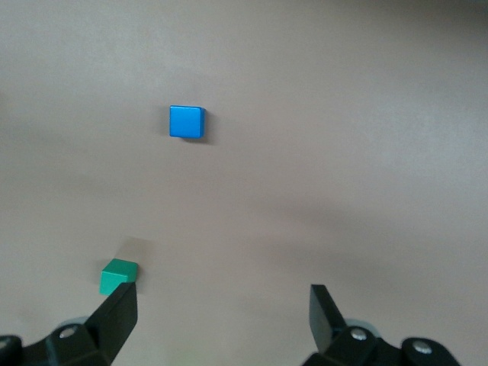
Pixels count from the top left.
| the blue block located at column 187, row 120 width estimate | 5.4 centimeters |
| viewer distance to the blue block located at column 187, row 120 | 48.0 centimeters |
